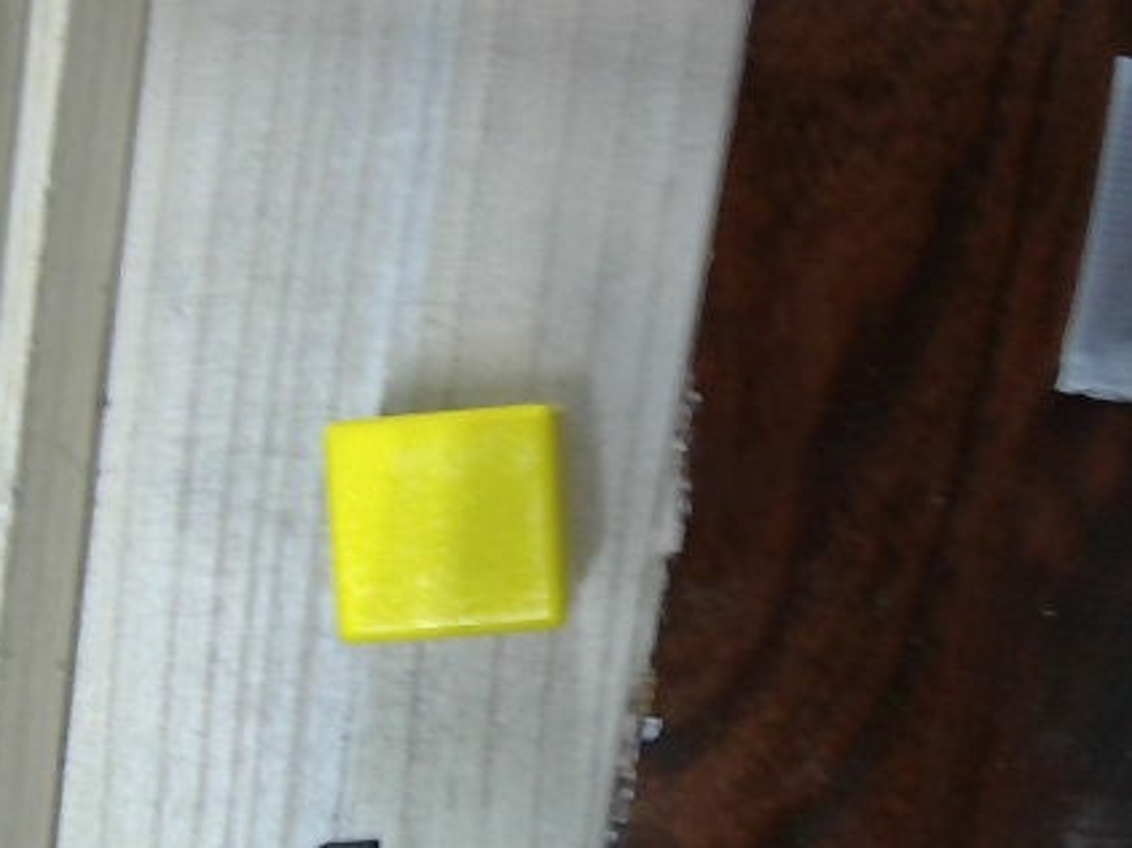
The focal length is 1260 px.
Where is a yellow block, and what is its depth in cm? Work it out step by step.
Pixel: (443, 497)
Opposite edges: (333, 532), (561, 515)
Size in the image = √((561 − 333)² + (532 − 515)²) = 229 px
Real size ≈ 4.8 cm
Distance = focal length × real size / size in the image = 1260 × 4.8 / 229 = 26.4 cm
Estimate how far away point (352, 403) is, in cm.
31.2
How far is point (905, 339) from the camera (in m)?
0.227
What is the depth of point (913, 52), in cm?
22.3
